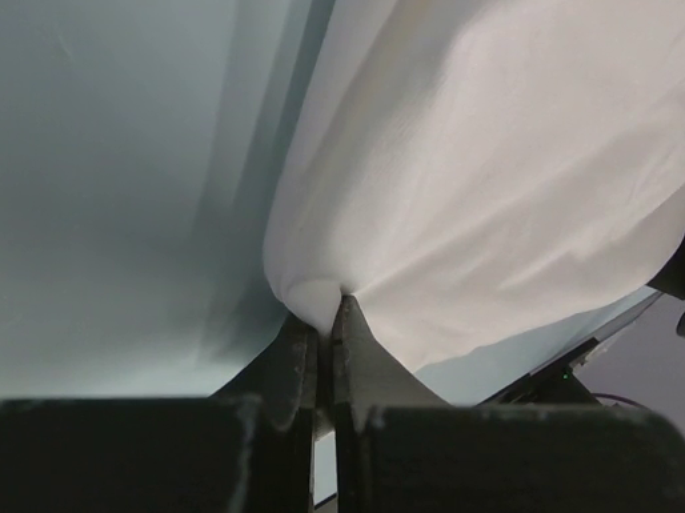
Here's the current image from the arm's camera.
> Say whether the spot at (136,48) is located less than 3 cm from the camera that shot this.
nope
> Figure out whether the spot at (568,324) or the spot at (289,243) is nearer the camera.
It's the spot at (289,243).
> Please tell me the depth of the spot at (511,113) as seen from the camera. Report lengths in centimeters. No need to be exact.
Estimated at 13 cm.
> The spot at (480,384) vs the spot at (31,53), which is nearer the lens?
It looks like the spot at (31,53) is nearer.
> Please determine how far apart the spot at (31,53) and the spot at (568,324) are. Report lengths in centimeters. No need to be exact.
The distance is about 49 cm.
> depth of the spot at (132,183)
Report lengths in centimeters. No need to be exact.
The depth is 8 cm.
